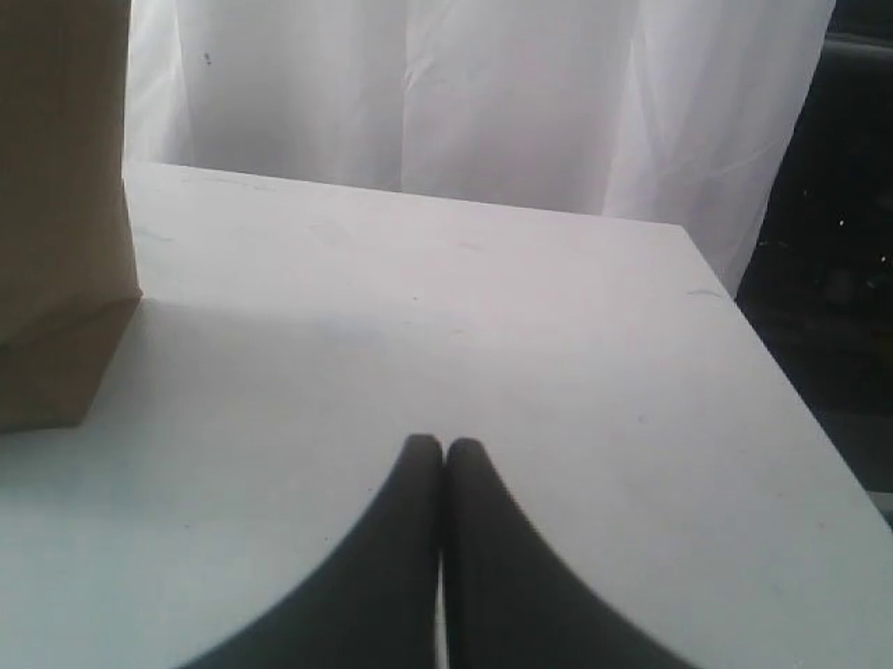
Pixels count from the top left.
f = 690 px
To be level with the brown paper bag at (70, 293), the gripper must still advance 245 millimetres.
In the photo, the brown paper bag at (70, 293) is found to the left of the gripper.
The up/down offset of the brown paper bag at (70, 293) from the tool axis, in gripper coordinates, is 49 millimetres down.
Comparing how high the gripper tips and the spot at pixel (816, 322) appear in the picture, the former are lower.
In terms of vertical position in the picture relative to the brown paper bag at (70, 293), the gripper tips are further down.
